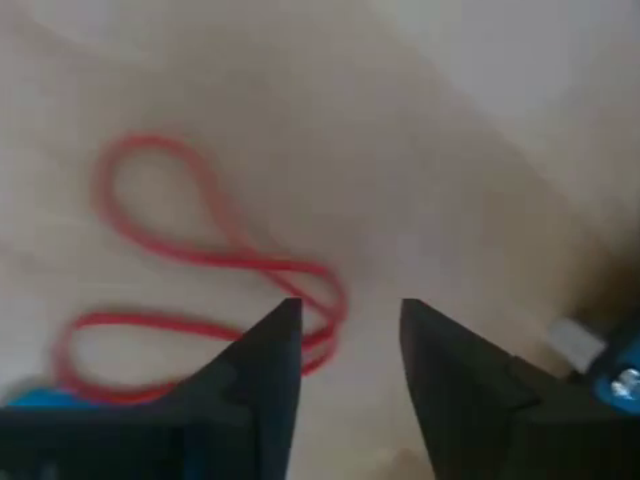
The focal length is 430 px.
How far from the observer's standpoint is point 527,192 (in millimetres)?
124

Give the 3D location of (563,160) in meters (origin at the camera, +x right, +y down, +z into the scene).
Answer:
(0.069, -0.022, 0.123)

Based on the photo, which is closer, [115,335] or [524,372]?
[524,372]

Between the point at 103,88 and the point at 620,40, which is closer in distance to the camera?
the point at 103,88

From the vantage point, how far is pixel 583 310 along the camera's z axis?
0.144m

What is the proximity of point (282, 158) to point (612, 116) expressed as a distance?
0.305 ft

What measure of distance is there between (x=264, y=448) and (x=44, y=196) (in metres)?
0.078

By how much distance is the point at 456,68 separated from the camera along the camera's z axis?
108mm

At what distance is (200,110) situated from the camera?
0.324ft

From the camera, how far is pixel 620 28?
0.113 metres

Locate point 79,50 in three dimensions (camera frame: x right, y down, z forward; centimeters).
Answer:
(-5.1, -4.0, 9.0)

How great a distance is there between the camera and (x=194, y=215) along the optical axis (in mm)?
107

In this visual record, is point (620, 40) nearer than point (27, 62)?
No

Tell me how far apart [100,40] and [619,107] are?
0.436 feet

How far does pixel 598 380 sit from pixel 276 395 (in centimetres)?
11.1

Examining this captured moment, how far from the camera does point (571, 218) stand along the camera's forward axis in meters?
0.131

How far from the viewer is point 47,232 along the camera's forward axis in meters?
0.101
